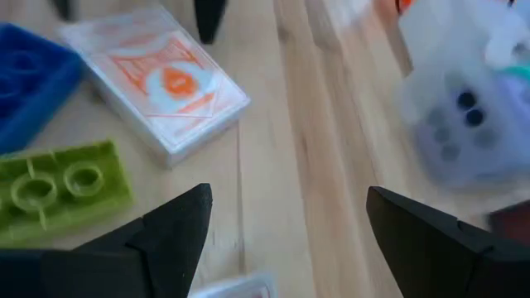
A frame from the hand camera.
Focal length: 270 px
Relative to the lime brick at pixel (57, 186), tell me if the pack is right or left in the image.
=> right
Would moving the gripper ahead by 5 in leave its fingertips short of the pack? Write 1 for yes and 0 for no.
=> 0
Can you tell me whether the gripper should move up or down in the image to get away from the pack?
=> down
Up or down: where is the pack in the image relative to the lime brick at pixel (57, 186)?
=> up
